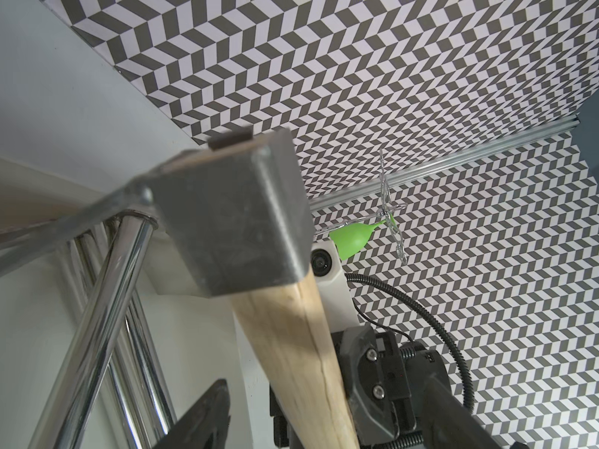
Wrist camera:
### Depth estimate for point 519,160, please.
0.733 metres from the camera.

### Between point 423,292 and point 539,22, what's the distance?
Straight line: 0.600 metres.

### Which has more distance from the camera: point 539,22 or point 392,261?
Point 392,261, it's more distant.

